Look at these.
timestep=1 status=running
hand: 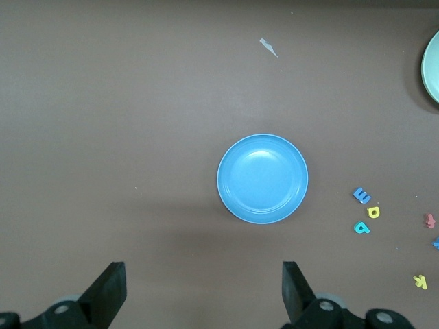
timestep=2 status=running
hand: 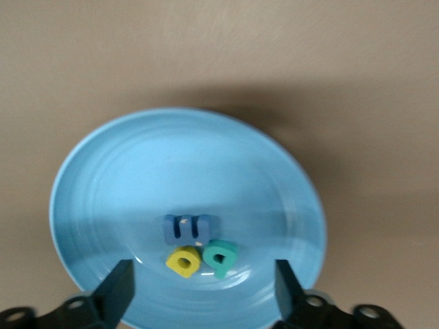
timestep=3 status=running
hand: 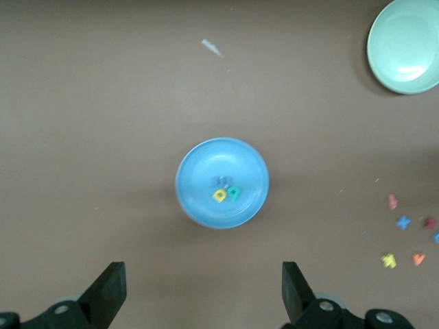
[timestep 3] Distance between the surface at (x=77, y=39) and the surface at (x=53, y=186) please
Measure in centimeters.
32 centimeters.
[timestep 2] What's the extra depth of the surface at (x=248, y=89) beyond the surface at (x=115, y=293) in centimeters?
5 centimeters.
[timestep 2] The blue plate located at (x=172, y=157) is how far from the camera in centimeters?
19 centimeters.
